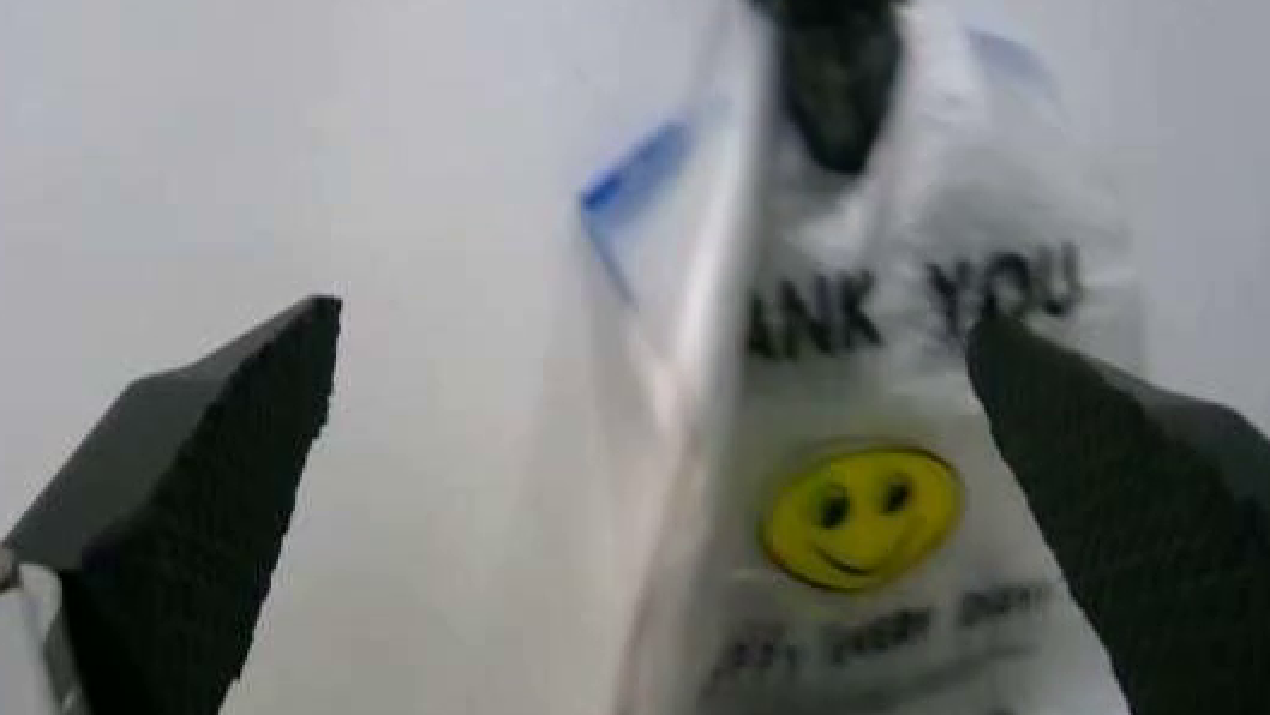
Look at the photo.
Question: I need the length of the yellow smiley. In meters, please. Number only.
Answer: 0.107

